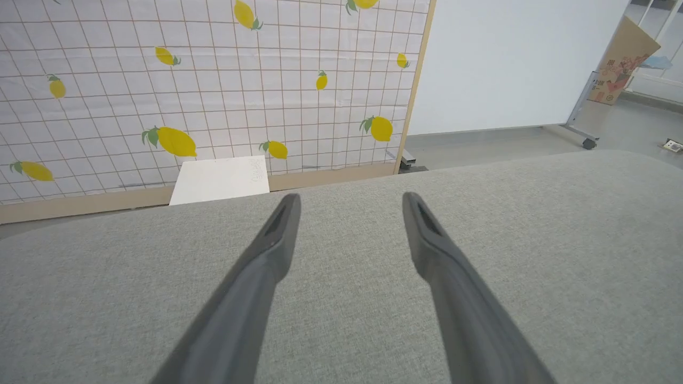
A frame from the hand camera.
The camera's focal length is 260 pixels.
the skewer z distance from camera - no skewer visible
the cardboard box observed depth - 163.4 centimetres
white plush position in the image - no white plush visible
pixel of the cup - not visible
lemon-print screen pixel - (203, 80)
